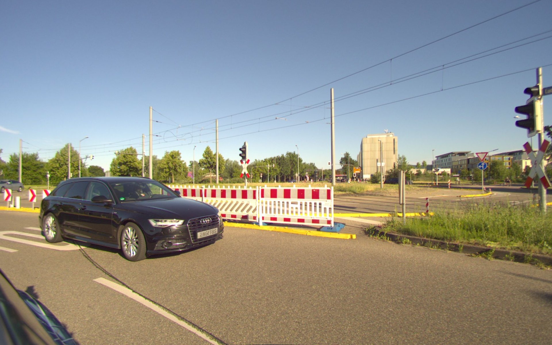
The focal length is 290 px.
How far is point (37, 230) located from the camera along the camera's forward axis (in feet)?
22.0

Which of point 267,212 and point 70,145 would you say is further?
point 70,145

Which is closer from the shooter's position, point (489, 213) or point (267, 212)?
point (489, 213)

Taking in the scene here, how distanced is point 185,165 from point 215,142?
4231 cm

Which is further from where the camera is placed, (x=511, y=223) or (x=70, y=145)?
(x=70, y=145)

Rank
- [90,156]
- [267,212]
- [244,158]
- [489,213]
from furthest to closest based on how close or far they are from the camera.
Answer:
[90,156]
[244,158]
[267,212]
[489,213]

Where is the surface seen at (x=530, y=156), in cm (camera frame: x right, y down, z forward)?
(674, -37, 746)

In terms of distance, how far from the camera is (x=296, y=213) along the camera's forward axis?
9359 mm

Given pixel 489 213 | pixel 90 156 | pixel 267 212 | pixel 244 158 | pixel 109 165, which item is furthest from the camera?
pixel 109 165

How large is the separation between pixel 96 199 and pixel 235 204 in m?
7.71

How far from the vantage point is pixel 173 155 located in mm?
74470

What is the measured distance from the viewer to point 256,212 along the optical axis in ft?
33.8

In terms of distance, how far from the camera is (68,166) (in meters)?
57.2

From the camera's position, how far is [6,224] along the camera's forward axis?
8.63 metres

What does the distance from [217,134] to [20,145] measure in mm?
38180

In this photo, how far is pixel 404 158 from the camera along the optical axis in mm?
72841

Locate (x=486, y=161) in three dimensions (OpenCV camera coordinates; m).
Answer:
(16.86, -0.78, 22.57)

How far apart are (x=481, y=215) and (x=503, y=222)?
105 cm

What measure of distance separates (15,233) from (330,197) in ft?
26.7

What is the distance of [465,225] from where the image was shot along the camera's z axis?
571 centimetres

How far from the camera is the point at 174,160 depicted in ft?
239

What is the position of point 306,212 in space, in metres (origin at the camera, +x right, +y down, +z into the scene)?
(1.25, 1.41, 10.22)

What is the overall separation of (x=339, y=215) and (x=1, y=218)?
11817mm
